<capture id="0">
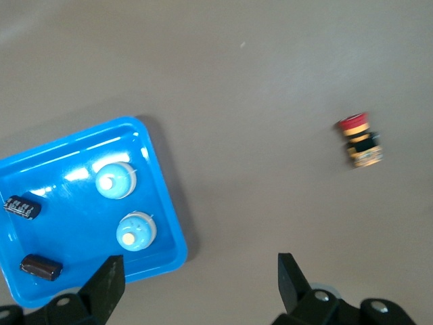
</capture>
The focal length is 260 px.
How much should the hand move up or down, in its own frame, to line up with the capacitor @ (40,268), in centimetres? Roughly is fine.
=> 15 down
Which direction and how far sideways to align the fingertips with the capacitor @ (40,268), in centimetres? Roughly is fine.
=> 30 to the left
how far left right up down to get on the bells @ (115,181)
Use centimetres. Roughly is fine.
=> 15 to the left; 0 up
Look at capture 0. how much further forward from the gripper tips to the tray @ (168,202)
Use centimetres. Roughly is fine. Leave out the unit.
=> 26
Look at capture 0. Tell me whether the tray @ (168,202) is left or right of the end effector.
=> left
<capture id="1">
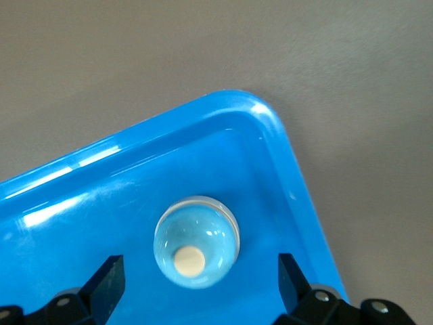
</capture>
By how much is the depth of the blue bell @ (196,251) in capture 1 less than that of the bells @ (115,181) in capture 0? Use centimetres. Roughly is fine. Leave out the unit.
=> 25
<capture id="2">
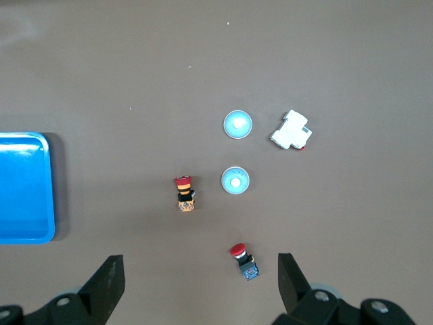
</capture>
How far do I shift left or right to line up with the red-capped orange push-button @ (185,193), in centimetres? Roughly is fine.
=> 6 to the left
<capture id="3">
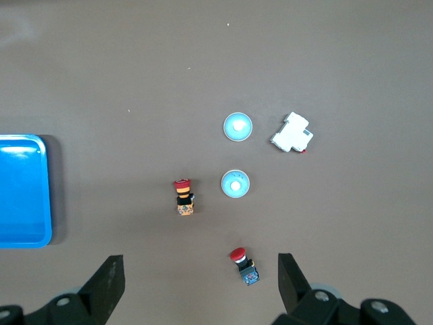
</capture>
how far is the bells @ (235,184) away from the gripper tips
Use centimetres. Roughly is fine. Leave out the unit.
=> 41
